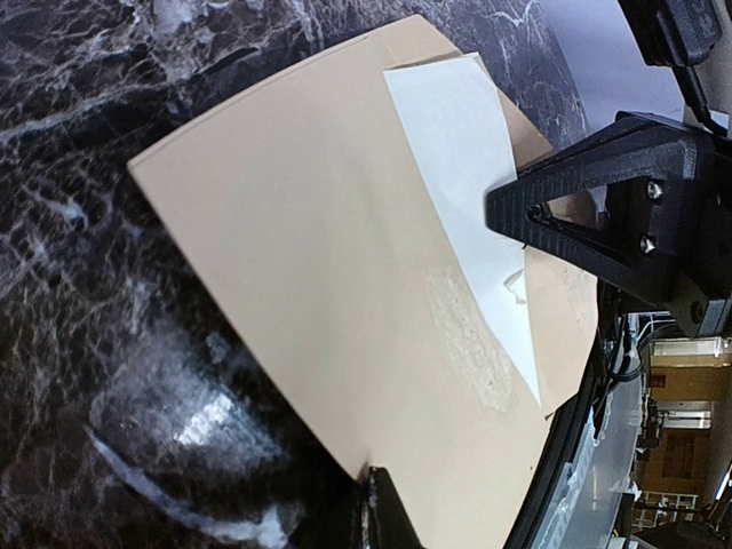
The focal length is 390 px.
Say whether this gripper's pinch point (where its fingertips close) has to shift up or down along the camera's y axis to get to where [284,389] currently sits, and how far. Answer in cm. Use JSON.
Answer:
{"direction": "up", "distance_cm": 2.9}

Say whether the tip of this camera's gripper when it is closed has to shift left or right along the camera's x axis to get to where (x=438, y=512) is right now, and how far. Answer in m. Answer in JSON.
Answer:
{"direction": "right", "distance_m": 0.027}

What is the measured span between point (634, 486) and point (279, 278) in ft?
2.52

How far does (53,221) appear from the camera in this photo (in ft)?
0.18

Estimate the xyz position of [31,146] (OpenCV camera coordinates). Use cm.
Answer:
(-5.7, -2.3, 5.0)

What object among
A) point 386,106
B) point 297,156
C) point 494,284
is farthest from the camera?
point 494,284

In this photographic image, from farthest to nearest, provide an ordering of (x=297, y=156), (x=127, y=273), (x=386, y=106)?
(x=386, y=106), (x=297, y=156), (x=127, y=273)

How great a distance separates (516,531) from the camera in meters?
0.17

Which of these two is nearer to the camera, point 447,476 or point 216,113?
point 216,113

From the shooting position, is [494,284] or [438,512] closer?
[438,512]

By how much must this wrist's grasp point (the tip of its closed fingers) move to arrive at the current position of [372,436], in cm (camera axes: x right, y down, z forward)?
(0.2, -1.0, 0.9)

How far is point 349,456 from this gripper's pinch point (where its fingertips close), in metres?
0.009

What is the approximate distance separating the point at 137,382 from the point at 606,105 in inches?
21.44

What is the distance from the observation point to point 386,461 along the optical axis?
10.4 cm

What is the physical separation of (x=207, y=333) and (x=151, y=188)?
3.0 centimetres

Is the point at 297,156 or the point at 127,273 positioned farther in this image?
the point at 297,156

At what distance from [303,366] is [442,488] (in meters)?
0.08

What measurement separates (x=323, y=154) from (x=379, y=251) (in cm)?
3.0

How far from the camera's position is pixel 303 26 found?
0.313ft

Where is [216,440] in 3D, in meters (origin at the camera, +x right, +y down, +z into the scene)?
(-0.028, 0.034, 0.072)

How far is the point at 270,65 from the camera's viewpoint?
3.43 inches

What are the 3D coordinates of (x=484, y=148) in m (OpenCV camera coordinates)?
(0.048, -0.047, 0.135)

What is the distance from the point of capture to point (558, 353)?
0.19 meters

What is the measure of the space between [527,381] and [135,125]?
18.0 cm

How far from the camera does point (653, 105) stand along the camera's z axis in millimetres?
359

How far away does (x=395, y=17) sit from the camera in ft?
0.41

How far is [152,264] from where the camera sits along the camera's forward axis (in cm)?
6.7
